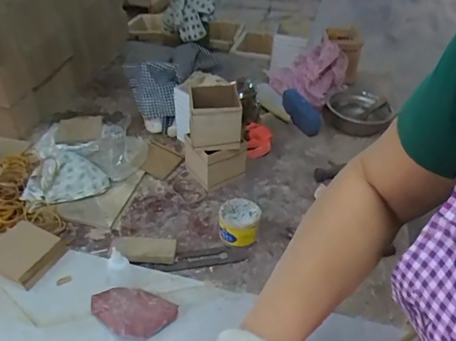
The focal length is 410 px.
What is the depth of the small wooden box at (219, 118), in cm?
84.4
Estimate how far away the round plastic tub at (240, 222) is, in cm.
77.4
